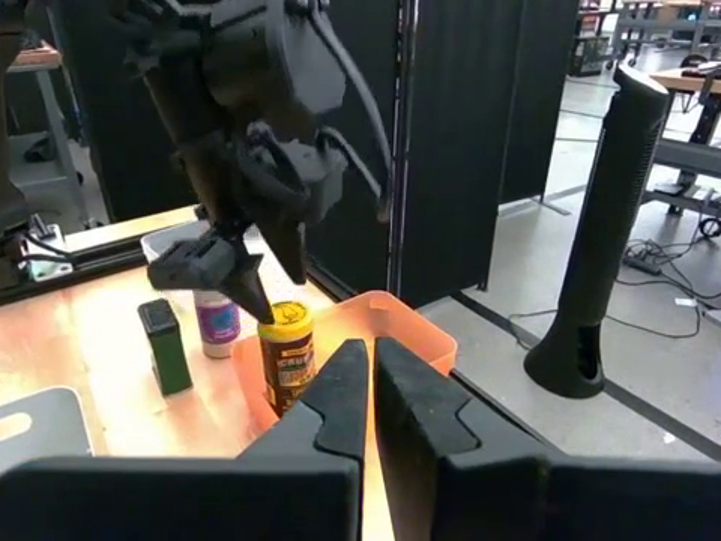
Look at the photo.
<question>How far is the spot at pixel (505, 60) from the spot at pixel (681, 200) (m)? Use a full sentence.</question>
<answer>Between the spot at pixel (505, 60) and the spot at pixel (681, 200), the distance is 1.49 meters.</answer>
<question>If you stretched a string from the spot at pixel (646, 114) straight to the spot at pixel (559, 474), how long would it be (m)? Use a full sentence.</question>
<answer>A string stretched from the spot at pixel (646, 114) to the spot at pixel (559, 474) would measure 1.49 meters.</answer>
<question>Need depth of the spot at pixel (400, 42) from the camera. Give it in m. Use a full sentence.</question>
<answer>In this image, the depth of the spot at pixel (400, 42) is roughly 1.47 meters.</answer>
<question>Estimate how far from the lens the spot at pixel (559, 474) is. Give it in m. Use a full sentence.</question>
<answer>The range from the camera to the spot at pixel (559, 474) is 0.04 meters.</answer>
